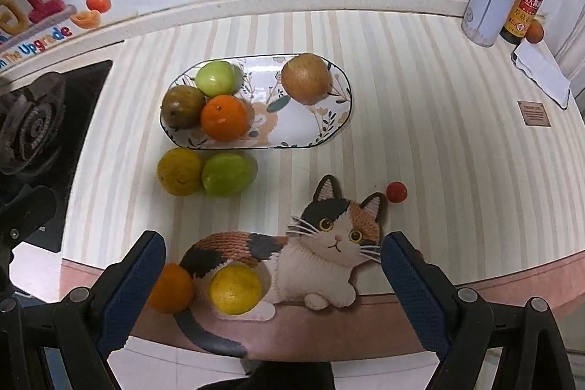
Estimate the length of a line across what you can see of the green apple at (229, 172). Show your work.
Physical size ≈ 5.2 cm
Endpoints: (229, 151), (229, 195)
Size in the image = 195 − 151 = 44 px
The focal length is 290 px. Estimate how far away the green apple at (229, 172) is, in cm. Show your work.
Distance from the camera = focal length × physical size ÷ size in the image = 290 × 5.2 ÷ 44 = 34.3 cm
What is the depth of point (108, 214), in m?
0.39
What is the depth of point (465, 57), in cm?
41.3
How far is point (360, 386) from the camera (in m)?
0.81
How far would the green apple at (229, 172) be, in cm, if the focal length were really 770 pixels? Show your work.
Distance from the camera = focal length × physical size ÷ size in the image = 770 × 5.2 ÷ 44 = 91.0 cm
